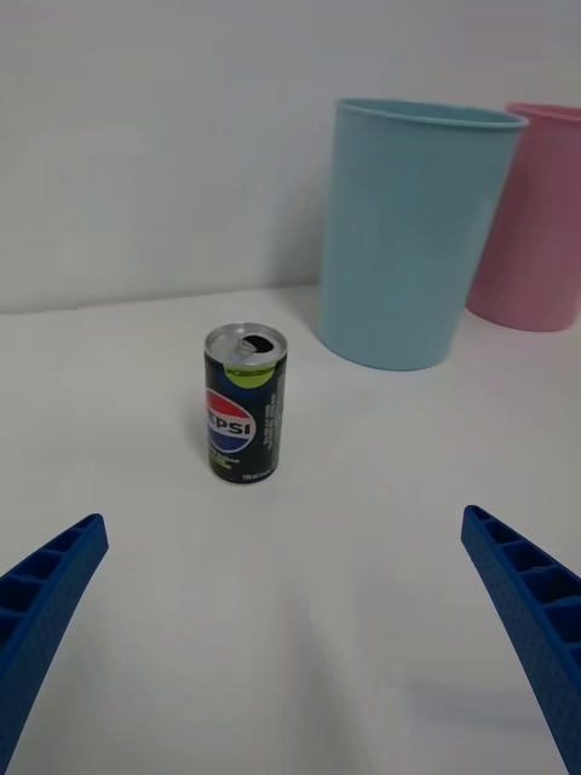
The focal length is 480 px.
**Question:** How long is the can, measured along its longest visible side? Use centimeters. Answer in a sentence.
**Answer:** Physically, the can is about 11.1 centimeters in length.

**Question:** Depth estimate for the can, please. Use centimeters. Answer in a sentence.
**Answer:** The can has a depth from the camera of 28.4 centimeters.

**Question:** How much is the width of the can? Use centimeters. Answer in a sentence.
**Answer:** To grasp the can, the gripper must open about 5.0 centimeters.

